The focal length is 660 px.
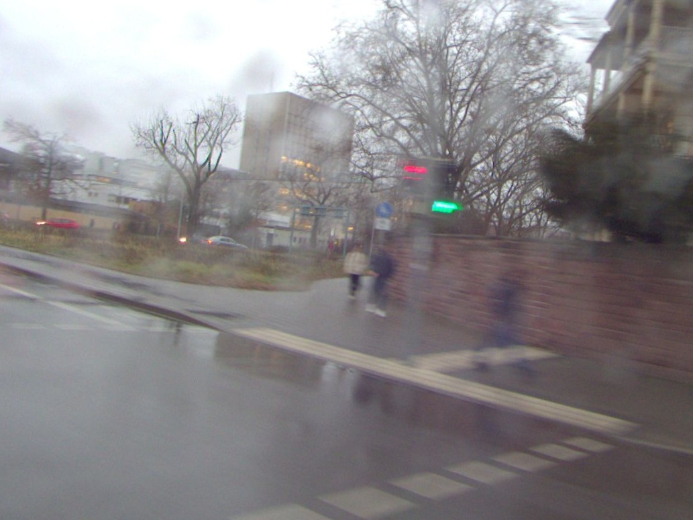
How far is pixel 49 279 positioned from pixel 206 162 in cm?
3150

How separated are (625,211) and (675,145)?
4.82 feet

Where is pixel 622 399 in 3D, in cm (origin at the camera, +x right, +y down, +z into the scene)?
(403, 195, 934)

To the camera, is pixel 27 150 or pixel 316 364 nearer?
pixel 316 364

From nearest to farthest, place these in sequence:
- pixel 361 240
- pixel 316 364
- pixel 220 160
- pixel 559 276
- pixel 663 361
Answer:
pixel 316 364
pixel 663 361
pixel 559 276
pixel 361 240
pixel 220 160

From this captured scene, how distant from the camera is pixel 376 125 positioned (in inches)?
1374

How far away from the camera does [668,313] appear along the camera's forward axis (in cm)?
1165

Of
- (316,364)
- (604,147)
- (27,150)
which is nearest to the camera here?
(316,364)

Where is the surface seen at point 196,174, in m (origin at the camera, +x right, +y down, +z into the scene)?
(-10.65, -5.90, 48.31)

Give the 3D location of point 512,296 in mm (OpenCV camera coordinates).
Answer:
(2616, 564, 10277)

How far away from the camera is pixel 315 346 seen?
1139cm

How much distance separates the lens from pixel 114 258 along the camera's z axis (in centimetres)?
2475

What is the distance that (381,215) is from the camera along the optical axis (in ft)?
84.0

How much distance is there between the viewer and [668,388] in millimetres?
10398

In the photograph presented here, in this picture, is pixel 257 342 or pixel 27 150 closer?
pixel 257 342

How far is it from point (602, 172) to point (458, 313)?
7.03 meters

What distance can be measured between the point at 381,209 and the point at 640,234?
45.9ft

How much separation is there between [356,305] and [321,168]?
21.9 metres

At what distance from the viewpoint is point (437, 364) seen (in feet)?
35.3

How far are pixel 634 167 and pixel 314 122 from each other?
27.6 m

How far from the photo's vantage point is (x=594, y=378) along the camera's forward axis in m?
10.9

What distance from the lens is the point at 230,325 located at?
1263cm

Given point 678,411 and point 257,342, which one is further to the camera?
point 257,342
